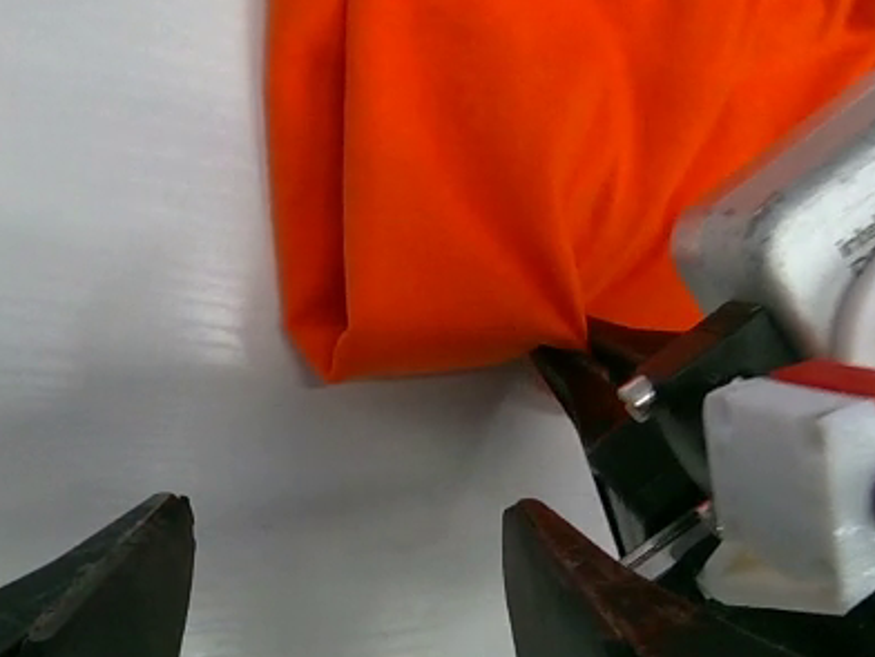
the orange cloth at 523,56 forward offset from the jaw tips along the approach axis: 0.126 metres
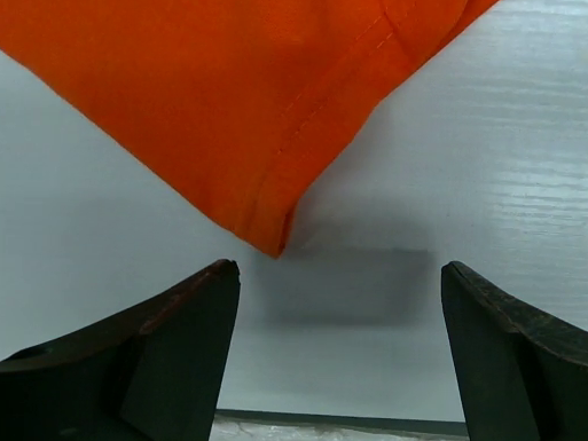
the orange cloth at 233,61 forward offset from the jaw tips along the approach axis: 0.044 metres
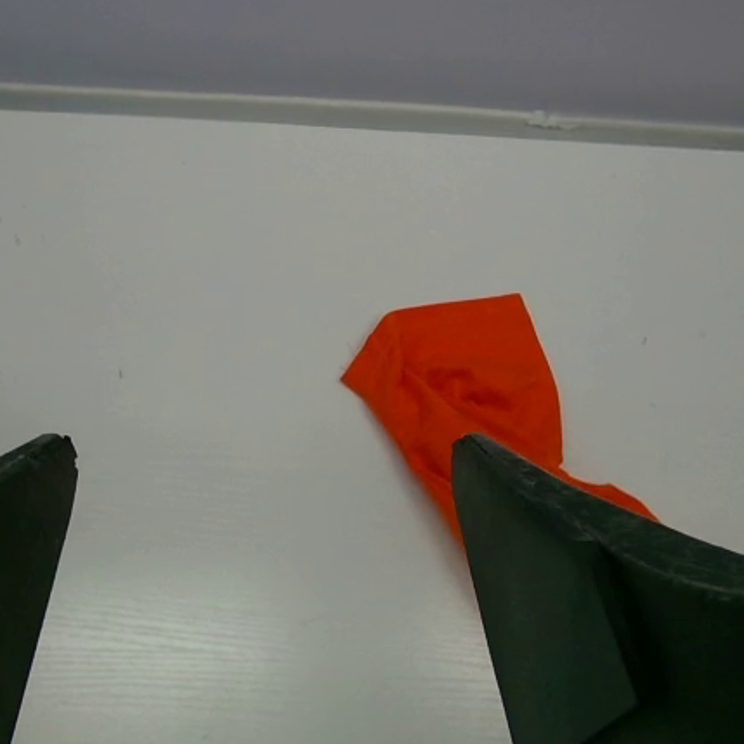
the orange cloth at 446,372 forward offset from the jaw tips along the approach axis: 0.200 metres
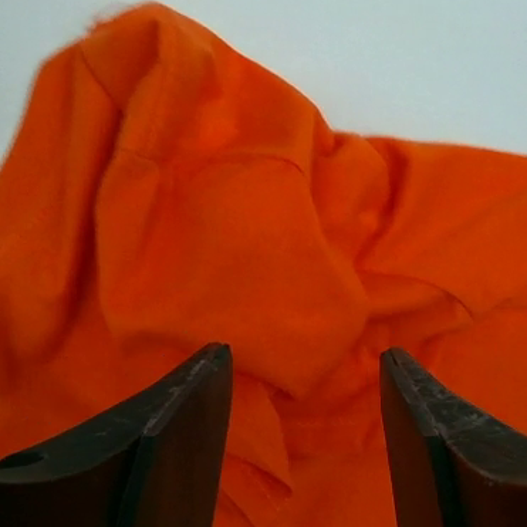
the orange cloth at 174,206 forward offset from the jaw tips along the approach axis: 0.083 metres
